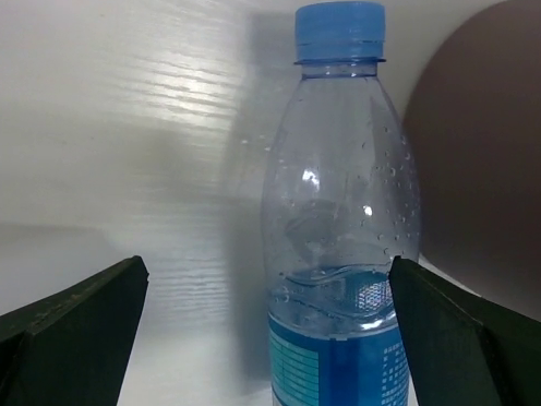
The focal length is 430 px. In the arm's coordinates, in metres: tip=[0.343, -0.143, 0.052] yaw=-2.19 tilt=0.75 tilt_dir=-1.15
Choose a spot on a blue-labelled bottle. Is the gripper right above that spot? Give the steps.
Blue-labelled bottle: at (340, 203)
Where the gripper would land: (225, 235)
Error right in the picture: about 0.032 m
Error up in the picture: about 0.019 m
Picture right, in the arm's axes = (cos(yaw), sin(yaw)) = (cos(-2.19), sin(-2.19)) = (-0.580, -0.814)
Picture up, in the arm's axes = (-sin(yaw), cos(yaw)) = (0.814, -0.580)
Move = error right * picture right + error up * picture up = 0.032 * (-0.580, -0.814) + 0.019 * (0.814, -0.580) = (-0.003, -0.037) m
New position = tip + move = (0.343, -0.143) + (-0.003, -0.037) = (0.340, -0.180) m
Distance to move = sqrt((-0.003)^2 + (-0.037)^2) = 0.037 m
Lined up (within 0.02 m)? 0.037 >= 0.02, so no
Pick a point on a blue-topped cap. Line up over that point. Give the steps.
Blue-topped cap: at (333, 30)
Where the gripper would land: (225, 235)
Error right in the picture: about 0.027 m
Error up in the picture: about 0.079 m
Picture right, in the arm's axes = (cos(yaw), sin(yaw)) = (cos(-2.19), sin(-2.19)) = (-0.580, -0.814)
Picture up, in the arm's axes = (-sin(yaw), cos(yaw)) = (0.814, -0.580)
Move = error right * picture right + error up * picture up = 0.027 * (-0.580, -0.814) + 0.079 * (0.814, -0.580) = (0.049, -0.068) m
New position = tip + move = (0.343, -0.143) + (0.049, -0.068) = (0.392, -0.211) m
Distance to move = sqrt(0.049^2 + (-0.068)^2) = 0.084 m
Lined up before moving (within 0.02 m)? 0.084 >= 0.02, so no
